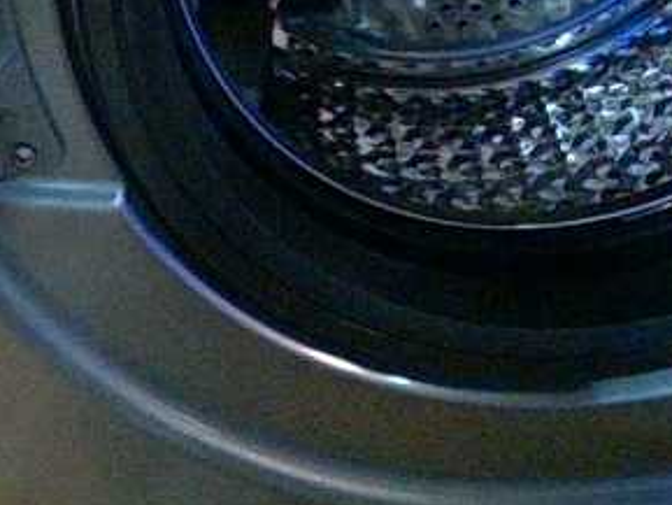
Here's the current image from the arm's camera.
which of the surface at (x=180, y=178) and the surface at (x=538, y=385) does the camera see from farther away Answer: The surface at (x=538, y=385).
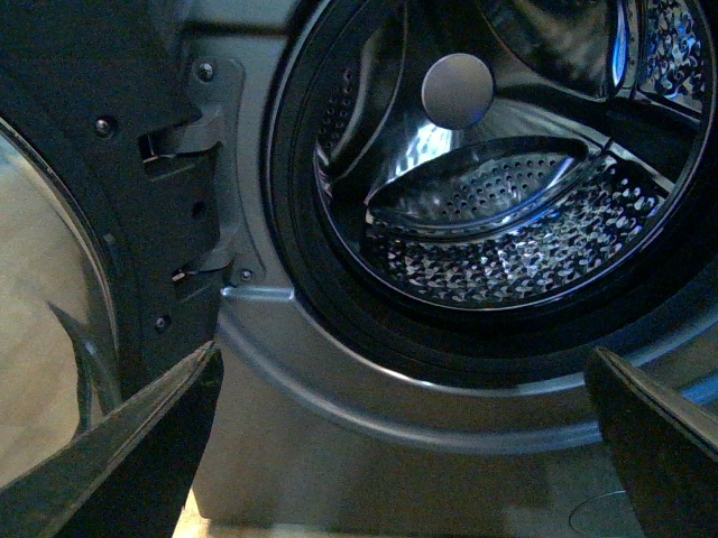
which of the surface at (x=168, y=515) and the surface at (x=561, y=341) does the camera see from farther away Answer: The surface at (x=561, y=341).
